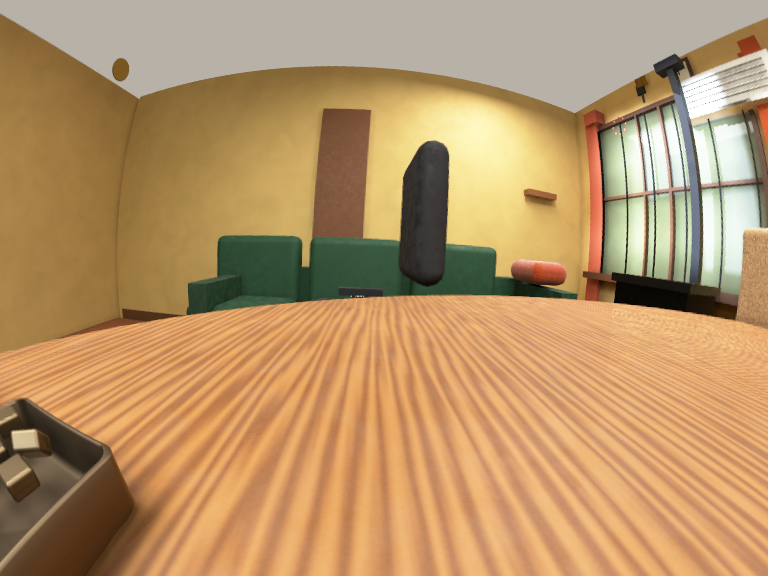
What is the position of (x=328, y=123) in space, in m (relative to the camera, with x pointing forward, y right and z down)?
(2.622, -0.568, -1.684)

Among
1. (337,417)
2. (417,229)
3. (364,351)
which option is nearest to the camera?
(337,417)

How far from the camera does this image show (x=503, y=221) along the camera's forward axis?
9.580 ft

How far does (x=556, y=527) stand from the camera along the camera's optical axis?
9.2 cm

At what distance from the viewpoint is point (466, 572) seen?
77mm

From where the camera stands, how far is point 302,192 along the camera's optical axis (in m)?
2.73

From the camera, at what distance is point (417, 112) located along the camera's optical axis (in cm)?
269.9

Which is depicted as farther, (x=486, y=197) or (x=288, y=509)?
(x=486, y=197)

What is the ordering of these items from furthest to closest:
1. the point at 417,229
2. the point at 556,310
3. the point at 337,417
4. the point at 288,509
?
the point at 417,229 → the point at 556,310 → the point at 337,417 → the point at 288,509

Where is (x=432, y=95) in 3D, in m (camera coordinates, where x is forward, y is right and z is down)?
(2.681, 0.531, -2.108)

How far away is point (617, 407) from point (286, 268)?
218.6 cm

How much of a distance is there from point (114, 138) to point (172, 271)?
79.12 inches

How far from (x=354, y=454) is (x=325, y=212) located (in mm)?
2771

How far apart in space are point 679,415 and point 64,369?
0.63 meters

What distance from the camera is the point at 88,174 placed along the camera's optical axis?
1900 millimetres

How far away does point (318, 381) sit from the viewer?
0.27 metres

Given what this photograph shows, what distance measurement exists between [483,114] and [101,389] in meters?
3.57

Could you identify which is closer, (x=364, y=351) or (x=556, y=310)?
(x=364, y=351)

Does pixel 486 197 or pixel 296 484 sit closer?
pixel 296 484

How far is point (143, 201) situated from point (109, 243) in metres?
0.74

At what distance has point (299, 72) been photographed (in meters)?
2.53

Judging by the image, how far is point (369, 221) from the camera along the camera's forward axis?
9.247ft

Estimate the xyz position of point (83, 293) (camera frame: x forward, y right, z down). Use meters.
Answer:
(2.060, -3.441, 0.063)
